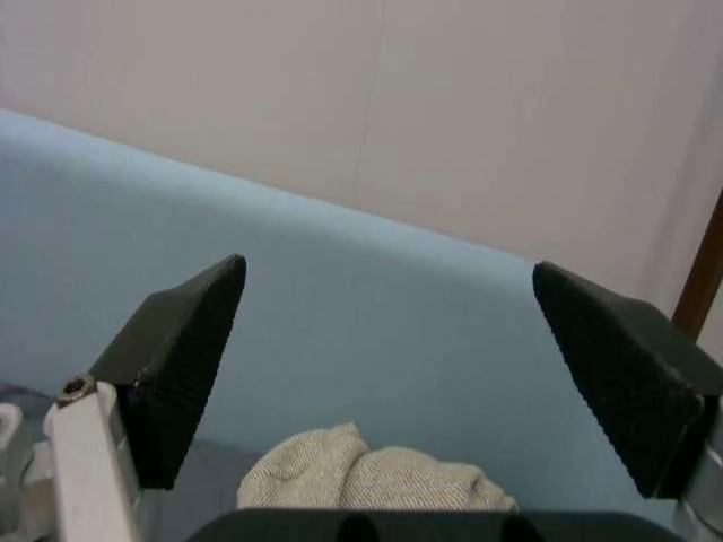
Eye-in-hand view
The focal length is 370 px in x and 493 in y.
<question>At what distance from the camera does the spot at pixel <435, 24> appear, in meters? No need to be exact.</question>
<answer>0.41 meters</answer>
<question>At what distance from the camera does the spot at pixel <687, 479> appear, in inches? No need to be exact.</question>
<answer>3 inches</answer>
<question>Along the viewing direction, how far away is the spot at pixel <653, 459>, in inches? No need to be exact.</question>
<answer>3 inches</answer>
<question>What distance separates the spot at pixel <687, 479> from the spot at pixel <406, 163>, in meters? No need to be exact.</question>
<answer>0.38 meters</answer>
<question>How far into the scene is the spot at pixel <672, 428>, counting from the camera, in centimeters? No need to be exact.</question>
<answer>8 centimeters</answer>
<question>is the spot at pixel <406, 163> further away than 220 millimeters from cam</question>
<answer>yep</answer>
